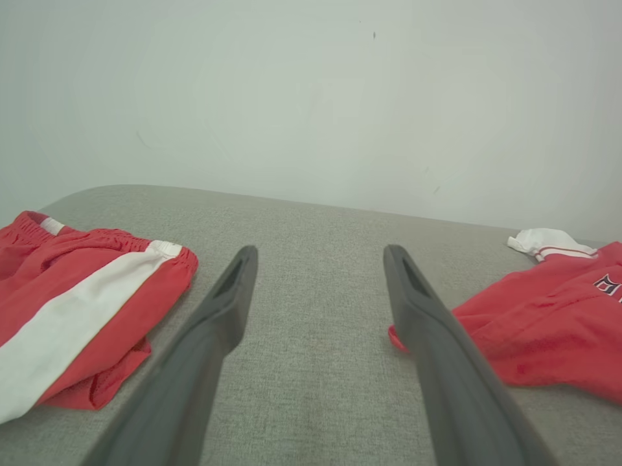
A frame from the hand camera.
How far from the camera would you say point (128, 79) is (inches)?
Around 22.1 inches.
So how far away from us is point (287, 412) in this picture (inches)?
Around 7.4 inches.
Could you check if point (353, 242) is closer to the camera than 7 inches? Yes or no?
No.
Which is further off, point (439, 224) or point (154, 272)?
Point (439, 224).
